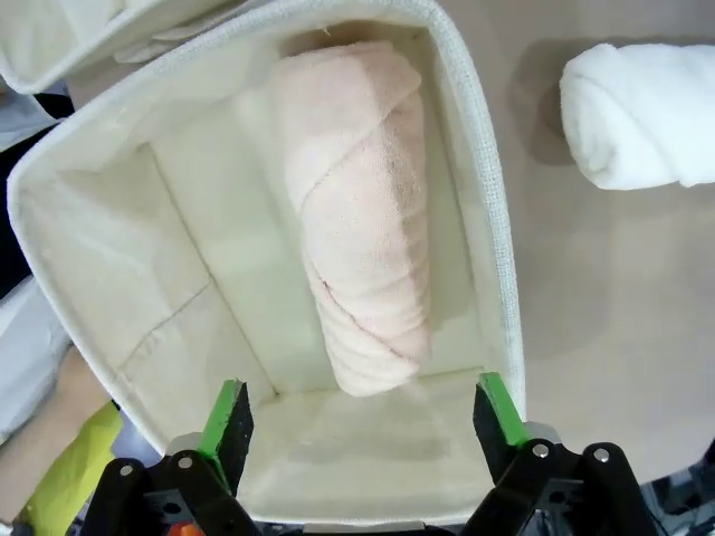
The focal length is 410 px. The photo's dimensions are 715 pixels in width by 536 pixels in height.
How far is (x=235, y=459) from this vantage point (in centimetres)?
11.1

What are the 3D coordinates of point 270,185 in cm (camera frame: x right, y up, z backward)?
(-5.9, 6.1, -26.7)

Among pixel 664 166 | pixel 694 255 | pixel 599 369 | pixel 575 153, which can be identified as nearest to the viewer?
pixel 664 166

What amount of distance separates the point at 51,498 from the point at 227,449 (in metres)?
1.581

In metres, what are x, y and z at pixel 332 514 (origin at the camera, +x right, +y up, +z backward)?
(-0.018, -0.166, -0.247)

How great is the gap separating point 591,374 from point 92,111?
0.404 meters

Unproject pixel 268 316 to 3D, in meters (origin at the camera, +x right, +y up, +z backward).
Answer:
(-0.072, -0.034, -0.322)

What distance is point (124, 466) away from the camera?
86 mm

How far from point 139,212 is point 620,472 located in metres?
0.277

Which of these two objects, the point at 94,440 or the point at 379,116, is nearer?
the point at 379,116

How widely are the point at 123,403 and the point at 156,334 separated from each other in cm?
5.6

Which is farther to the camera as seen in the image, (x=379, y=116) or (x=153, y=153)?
(x=153, y=153)

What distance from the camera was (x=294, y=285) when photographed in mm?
305

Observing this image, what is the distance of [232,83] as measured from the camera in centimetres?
20.3

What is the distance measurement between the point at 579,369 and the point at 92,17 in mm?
475

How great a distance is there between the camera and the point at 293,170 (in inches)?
7.70

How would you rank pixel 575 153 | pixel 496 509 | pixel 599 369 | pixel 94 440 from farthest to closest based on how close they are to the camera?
pixel 94 440, pixel 599 369, pixel 575 153, pixel 496 509

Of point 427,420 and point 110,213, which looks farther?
point 427,420

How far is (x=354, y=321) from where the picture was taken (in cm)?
23.1

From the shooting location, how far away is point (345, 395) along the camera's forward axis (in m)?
0.342

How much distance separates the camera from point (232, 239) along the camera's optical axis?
11.44 inches

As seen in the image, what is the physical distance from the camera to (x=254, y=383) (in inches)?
13.39

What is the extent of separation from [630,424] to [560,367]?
147mm
